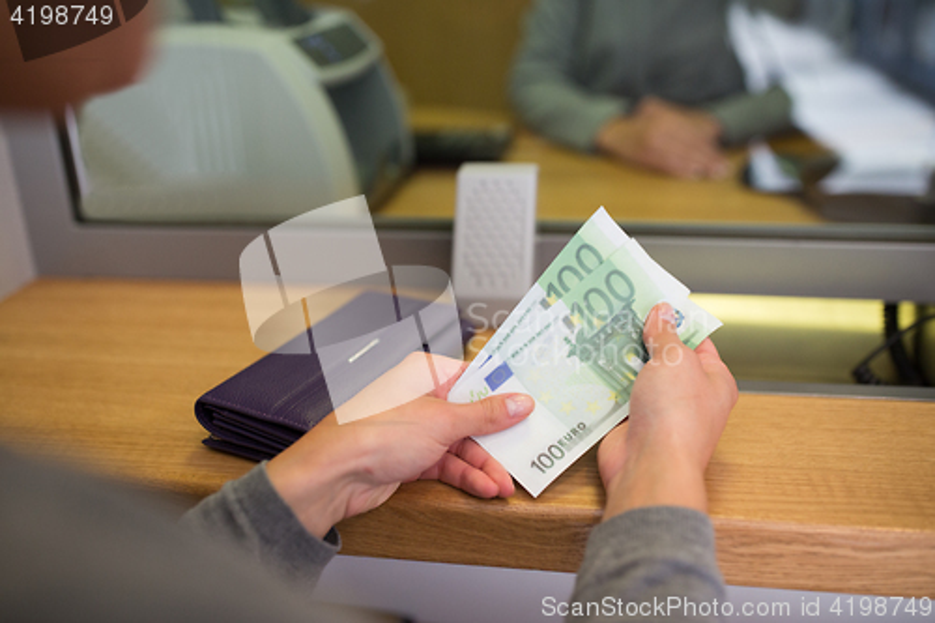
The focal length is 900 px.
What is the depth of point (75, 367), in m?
0.642
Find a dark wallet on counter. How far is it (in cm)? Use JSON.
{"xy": [302, 376], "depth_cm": 54.0}
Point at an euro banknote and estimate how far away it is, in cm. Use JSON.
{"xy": [576, 356], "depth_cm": 52.5}
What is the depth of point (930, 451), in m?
0.524
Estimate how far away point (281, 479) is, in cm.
46.3
